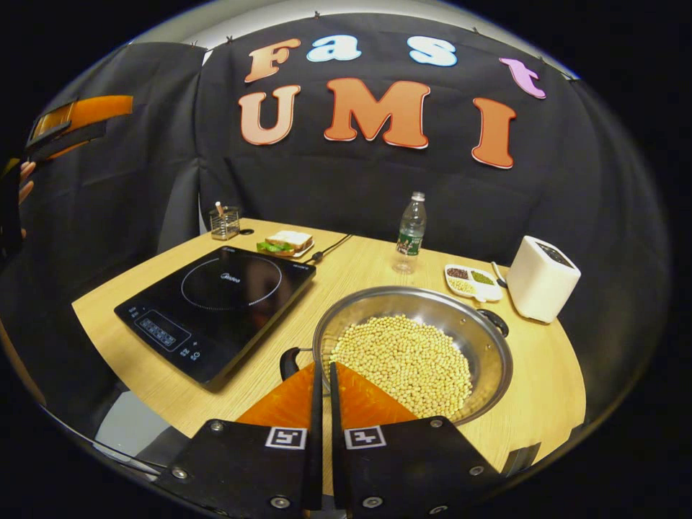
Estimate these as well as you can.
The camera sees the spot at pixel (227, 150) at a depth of 77 cm.
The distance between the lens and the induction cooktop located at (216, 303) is 31 cm.
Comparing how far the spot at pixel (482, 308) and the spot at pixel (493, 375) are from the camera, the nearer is the spot at pixel (493, 375).
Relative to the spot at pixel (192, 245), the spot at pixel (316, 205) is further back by 26 cm.
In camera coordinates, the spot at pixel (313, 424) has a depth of 7 cm.
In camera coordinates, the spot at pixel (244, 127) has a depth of 72 cm.
